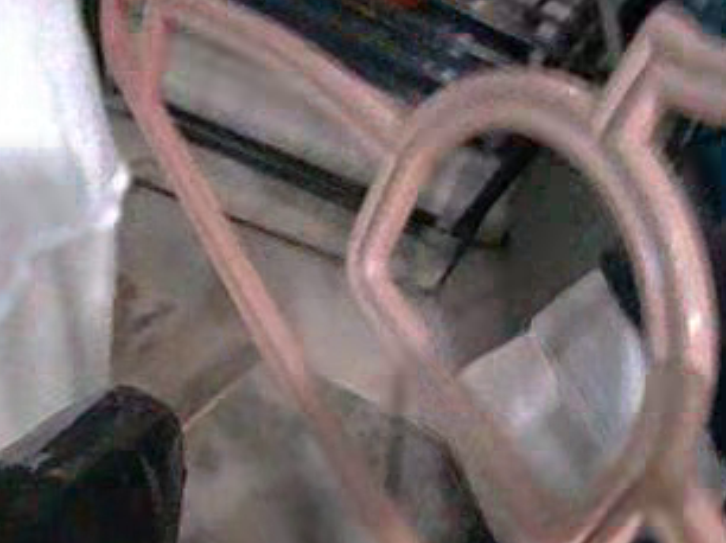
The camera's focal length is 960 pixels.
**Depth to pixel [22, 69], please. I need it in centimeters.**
30.9 cm.

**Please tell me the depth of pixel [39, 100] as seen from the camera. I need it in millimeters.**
317 mm.

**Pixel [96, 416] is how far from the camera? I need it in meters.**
0.092 m.

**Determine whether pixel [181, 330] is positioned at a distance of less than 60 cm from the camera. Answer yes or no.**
No.

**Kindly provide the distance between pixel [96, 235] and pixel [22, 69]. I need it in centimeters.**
6.7 cm.

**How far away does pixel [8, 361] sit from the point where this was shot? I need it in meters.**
0.338 m.

